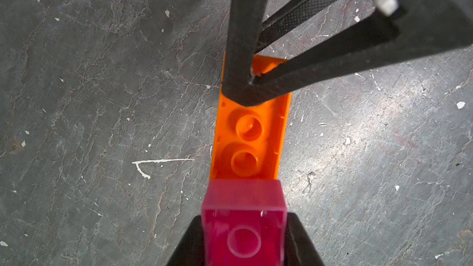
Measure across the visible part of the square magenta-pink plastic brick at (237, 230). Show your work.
Actual size ~ 3.0 cm
Opposite edges: (203, 230), (285, 231)
Size in pixels = sqrt((285 - 203)**2 + (231 - 230)**2) = 82 px
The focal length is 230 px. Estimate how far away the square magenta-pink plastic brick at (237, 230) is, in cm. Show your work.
Depth = focal length * actual size / size in pixels = 230 * 3.0 / 82 = 8.4 cm
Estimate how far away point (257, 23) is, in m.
0.071
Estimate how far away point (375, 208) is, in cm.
24.0
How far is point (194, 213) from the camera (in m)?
0.254
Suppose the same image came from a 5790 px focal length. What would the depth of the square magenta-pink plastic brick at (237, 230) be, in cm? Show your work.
Depth = focal length * actual size / size in pixels = 5790 * 3.0 / 82 = 211.8 cm
